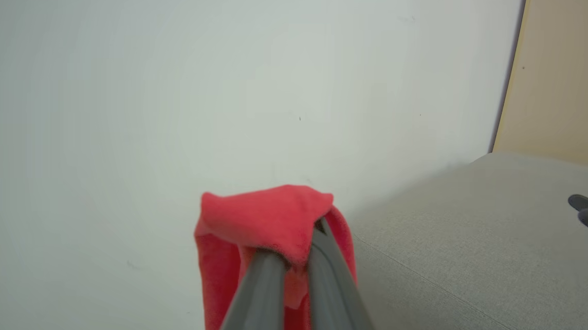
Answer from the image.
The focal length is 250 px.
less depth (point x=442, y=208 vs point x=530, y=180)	Point x=442, y=208.
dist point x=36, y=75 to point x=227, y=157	12.3 in.
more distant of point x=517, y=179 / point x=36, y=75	Point x=517, y=179.
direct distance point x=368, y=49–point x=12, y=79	28.5 in.
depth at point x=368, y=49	27.3 in.
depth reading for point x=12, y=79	12.1 in.
